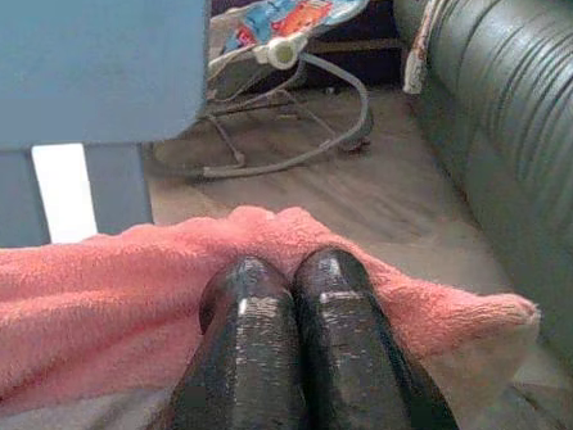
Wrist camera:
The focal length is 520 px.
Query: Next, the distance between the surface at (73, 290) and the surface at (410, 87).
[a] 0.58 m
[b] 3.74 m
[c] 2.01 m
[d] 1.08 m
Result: [d] 1.08 m
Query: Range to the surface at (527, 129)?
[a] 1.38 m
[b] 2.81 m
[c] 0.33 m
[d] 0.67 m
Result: [d] 0.67 m
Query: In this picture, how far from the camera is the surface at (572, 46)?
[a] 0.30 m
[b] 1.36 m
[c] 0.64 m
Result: [c] 0.64 m
